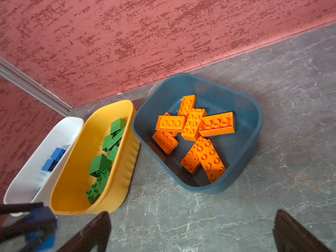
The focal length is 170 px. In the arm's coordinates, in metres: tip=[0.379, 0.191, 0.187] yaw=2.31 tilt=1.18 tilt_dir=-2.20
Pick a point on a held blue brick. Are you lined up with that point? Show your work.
Held blue brick: pixel (46, 242)
Where the gripper would land if lowered straight down: (247, 247)
Offset right in the picture: about -0.216 m
Offset up in the picture: about 0.005 m
Picture right, in the arm's axes = (cos(yaw), sin(yaw)) = (cos(2.31), sin(2.31)) = (-0.674, 0.739)
Picture up, in the arm's axes = (-sin(yaw), cos(yaw)) = (-0.739, -0.674)
Move = offset right * picture right + offset up * picture up = -0.216 * (-0.674, 0.739) + 0.005 * (-0.739, -0.674) = (0.142, -0.163) m
Goal = tip + move = (0.379, 0.191) + (0.142, -0.163) = (0.521, 0.028) m
Distance to move = sqrt(0.142^2 + (-0.163)^2) = 0.216 m
Lined up (within 0.02 m)? 0.216 >= 0.02, so no
